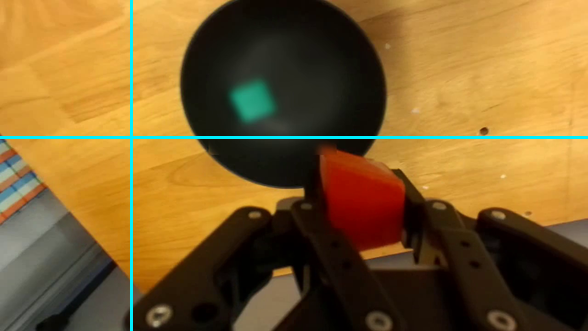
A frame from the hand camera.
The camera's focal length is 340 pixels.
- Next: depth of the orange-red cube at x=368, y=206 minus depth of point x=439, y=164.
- about -235 millimeters
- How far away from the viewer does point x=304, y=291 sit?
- about 108 millimeters
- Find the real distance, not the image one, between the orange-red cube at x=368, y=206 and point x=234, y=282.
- about 62 millimeters
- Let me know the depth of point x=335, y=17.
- about 256 millimeters
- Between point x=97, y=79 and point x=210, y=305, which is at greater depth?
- point x=97, y=79
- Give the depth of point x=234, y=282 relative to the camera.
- about 97 millimeters
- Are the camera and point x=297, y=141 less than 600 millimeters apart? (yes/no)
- yes
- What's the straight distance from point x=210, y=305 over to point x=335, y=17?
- about 234 millimeters
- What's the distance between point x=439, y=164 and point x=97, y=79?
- about 375 millimeters
